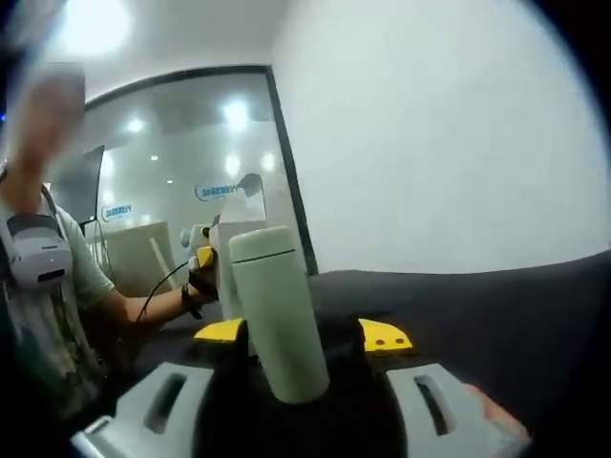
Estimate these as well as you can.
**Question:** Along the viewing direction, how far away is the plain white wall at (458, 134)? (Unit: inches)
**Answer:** 11.9

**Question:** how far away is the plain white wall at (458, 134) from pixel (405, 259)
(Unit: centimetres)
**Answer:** 37.2

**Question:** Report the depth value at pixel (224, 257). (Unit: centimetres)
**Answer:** 22.7

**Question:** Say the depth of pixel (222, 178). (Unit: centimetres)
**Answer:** 104.6

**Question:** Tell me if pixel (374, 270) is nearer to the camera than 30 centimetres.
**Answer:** No

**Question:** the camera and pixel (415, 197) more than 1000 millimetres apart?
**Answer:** No

